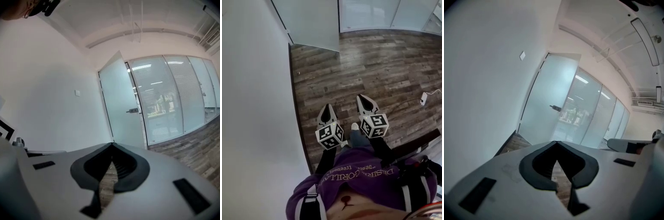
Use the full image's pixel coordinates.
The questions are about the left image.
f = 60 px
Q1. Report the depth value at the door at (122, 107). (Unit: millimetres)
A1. That's 1344 millimetres.

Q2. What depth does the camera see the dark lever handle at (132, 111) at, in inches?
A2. Around 45.5 inches.

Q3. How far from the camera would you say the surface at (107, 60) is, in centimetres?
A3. Its depth is about 164.7 centimetres.

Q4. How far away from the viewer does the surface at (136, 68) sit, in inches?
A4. Its depth is about 59.0 inches.

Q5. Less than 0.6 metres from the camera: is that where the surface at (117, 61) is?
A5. no

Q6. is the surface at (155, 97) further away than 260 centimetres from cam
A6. no

